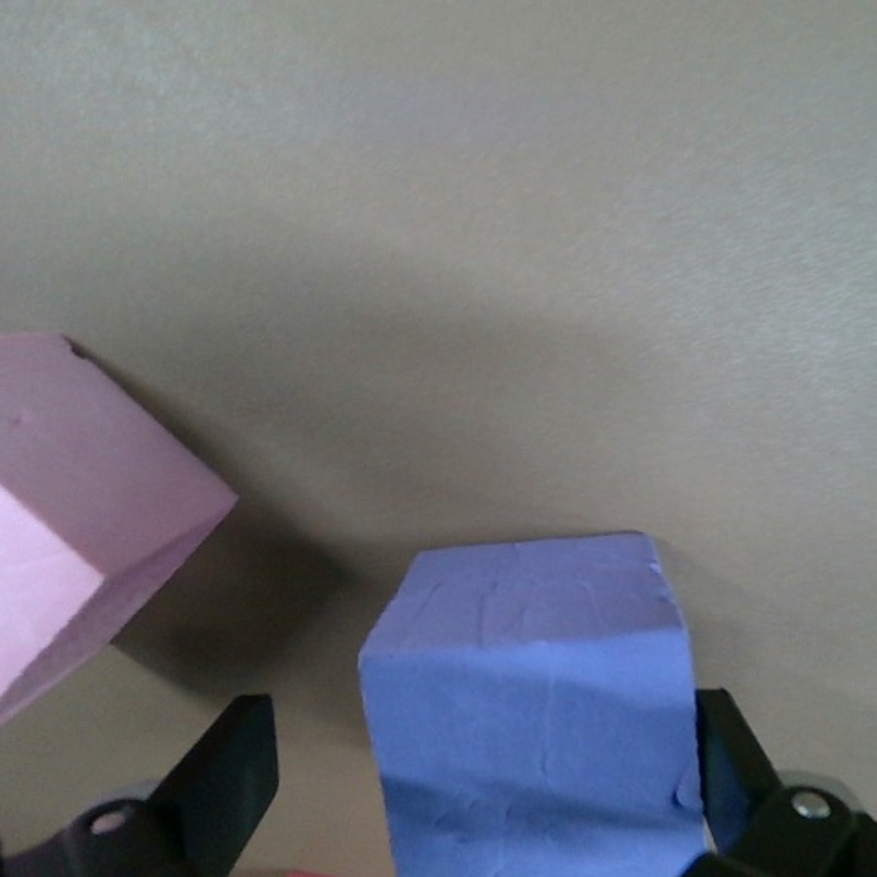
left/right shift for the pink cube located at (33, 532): Left 8 centimeters.
